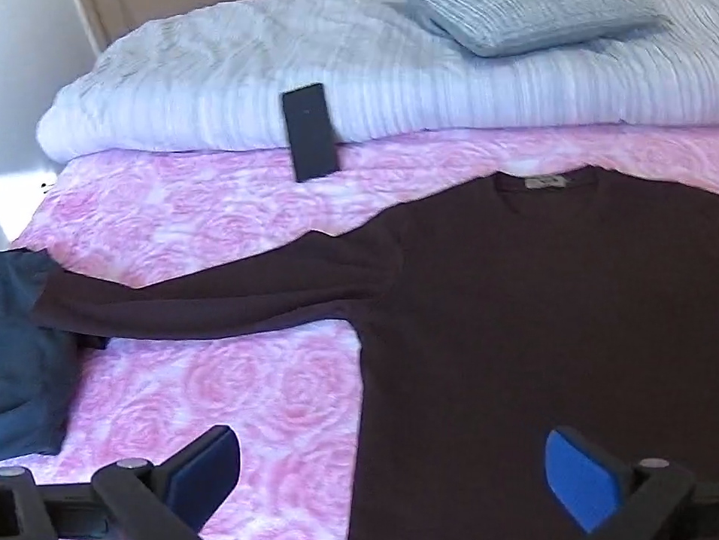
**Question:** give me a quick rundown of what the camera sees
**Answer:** A dark long-sleeved top is spread out on a bed with a floral cover, with one sleeve reaching left to a bluish-grey cloth item. A flat black object lies above the sleeve, next to a pale striped quilt with a grey cushion on it. Two gripper fingers show at the bottom of the frame.

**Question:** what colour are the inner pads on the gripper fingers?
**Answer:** Blue

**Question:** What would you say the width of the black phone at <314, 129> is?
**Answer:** About 3.1 inches.

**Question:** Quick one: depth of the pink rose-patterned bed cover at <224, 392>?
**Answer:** About 24.8 inches.

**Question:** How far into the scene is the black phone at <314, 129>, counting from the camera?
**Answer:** About 34.7 inches.

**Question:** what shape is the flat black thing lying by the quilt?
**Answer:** Rectangular

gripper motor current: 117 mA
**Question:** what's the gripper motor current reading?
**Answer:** The gripper motor current is 117 mA.

